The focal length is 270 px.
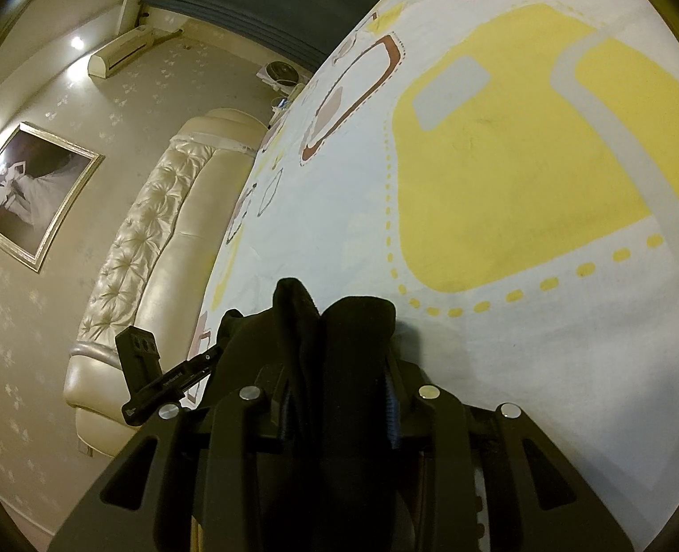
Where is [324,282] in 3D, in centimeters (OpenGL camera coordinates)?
(-1.1, -0.5, -19.8)

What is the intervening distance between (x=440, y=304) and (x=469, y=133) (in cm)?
9.2

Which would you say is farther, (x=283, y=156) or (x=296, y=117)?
(x=296, y=117)

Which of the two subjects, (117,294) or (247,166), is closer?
(117,294)

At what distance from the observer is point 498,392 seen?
0.231 ft

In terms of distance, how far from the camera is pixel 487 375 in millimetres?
76

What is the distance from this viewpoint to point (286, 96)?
214.6 centimetres

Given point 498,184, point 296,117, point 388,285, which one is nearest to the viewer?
point 498,184

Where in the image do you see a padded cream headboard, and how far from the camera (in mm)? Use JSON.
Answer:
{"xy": [163, 252], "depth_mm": 1059}

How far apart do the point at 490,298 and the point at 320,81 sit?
0.931 metres

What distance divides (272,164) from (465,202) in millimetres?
738

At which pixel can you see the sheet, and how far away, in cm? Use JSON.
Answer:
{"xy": [518, 185], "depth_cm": 8.6}

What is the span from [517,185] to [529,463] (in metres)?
0.097

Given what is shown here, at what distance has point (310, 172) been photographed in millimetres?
342

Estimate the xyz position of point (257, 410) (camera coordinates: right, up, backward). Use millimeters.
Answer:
(-24, -40, -71)

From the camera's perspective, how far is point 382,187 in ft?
0.574

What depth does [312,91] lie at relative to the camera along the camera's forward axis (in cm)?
78.9

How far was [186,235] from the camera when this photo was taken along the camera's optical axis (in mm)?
1117

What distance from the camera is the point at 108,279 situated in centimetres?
91.9

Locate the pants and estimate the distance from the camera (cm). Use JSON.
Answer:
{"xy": [341, 341], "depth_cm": 10.2}
